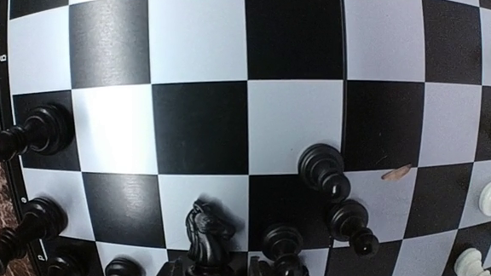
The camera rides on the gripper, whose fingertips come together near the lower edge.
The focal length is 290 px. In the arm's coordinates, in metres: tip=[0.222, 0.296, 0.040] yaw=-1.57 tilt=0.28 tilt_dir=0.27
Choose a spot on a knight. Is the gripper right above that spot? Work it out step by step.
Knight: pixel (210, 274)
Going straight down, the gripper lands at: (215, 274)
Gap right in the picture ≈ -0.002 m
Gap up in the picture ≈ 0.000 m
Picture right, in the arm's axes = (cos(yaw), sin(yaw)) = (cos(-1.57), sin(-1.57)) = (0.001, -1.000)
Picture up, in the arm's axes = (-sin(yaw), cos(yaw)) = (1.000, 0.001)
Move = gap right × picture right + gap up × picture up = -0.002 × (0.001, -1.000) + 0.000 × (1.000, 0.001) = (0.000, 0.002) m
Target = tip + move = (0.222, 0.296) + (0.000, 0.002) = (0.222, 0.298) m
Distance to move = √(0.000² + 0.002²) = 0.002 m
Lined up (within 0.02 m)? 0.002 < 0.02, so yes
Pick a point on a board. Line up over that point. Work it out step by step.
Board: pixel (210, 48)
Going straight down, the gripper lands at: (215, 274)
Gap right in the picture ≈ -0.003 m
Gap up in the picture ≈ 0.075 m
Picture right, in the arm's axes = (cos(yaw), sin(yaw)) = (cos(-1.57), sin(-1.57)) = (0.001, -1.000)
Picture up, in the arm's axes = (-sin(yaw), cos(yaw)) = (1.000, 0.001)
Move = gap right × picture right + gap up × picture up = -0.003 × (0.001, -1.000) + 0.075 × (1.000, 0.001) = (0.075, 0.003) m
Target = tip + move = (0.222, 0.296) + (0.075, 0.003) = (0.297, 0.299) m
Distance to move = √(0.075² + 0.003²) = 0.075 m
Already lined up (within 0.02 m)? 0.075 ≥ 0.02, so no
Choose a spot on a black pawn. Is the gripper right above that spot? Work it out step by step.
Black pawn: pixel (348, 216)
Going straight down, the gripper lands at: (215, 274)
Gap right in the picture ≈ 0.045 m
Gap up in the picture ≈ 0.021 m
Picture right, in the arm's axes = (cos(yaw), sin(yaw)) = (cos(-1.57), sin(-1.57)) = (0.001, -1.000)
Picture up, in the arm's axes = (-sin(yaw), cos(yaw)) = (1.000, 0.001)
Move = gap right × picture right + gap up × picture up = 0.045 × (0.001, -1.000) + 0.021 × (1.000, 0.001) = (0.021, -0.045) m
Target = tip + move = (0.222, 0.296) + (0.021, -0.045) = (0.243, 0.251) m
Distance to move = √(0.021² + (-0.045)²) = 0.050 m
Lined up (within 0.02 m)? 0.050 ≥ 0.02, so no
